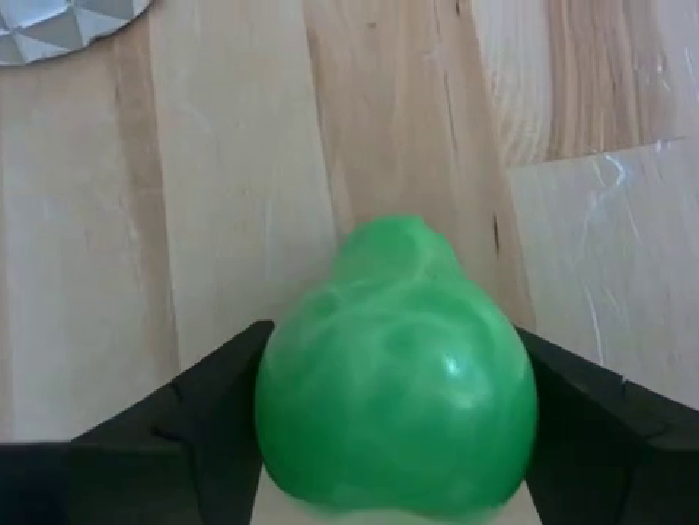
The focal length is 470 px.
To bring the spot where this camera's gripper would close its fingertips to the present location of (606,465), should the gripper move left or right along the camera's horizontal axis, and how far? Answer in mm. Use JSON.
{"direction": "right", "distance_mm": 25}

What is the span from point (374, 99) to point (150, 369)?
0.275 ft

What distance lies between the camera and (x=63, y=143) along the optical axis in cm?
12.3

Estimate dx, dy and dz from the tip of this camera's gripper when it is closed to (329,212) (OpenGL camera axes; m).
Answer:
(-0.015, 0.030, -0.003)

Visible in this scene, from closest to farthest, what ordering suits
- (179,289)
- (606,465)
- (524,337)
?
(606,465)
(524,337)
(179,289)

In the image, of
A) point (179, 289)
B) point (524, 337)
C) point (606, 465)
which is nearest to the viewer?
point (606, 465)

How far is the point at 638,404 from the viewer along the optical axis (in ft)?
0.222

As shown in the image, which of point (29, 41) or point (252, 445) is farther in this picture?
point (29, 41)

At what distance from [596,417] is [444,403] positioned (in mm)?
22

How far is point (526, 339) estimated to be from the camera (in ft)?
0.309

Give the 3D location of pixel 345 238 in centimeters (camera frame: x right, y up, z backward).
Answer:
(-0.1, 0.6, -11.1)

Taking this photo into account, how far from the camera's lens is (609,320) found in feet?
0.337

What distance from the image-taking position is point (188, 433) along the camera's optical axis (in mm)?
61

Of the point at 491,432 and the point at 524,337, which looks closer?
the point at 491,432

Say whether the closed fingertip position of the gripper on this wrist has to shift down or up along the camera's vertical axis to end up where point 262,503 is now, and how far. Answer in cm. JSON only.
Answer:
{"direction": "down", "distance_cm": 3.5}

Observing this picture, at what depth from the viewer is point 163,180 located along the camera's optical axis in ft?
0.389

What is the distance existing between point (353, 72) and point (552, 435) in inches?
3.54

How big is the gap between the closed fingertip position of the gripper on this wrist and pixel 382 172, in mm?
39

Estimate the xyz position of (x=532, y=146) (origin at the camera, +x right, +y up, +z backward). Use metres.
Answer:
(0.042, 0.027, -0.109)

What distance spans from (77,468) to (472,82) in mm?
108

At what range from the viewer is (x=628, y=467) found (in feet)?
0.201

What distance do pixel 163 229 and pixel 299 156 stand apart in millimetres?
38

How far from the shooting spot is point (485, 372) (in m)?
0.069

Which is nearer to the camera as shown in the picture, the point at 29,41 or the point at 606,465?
the point at 606,465

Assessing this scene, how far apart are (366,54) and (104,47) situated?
70 millimetres

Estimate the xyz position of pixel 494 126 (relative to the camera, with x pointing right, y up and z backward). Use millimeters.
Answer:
(34, 32, -110)

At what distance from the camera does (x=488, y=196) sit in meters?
0.109
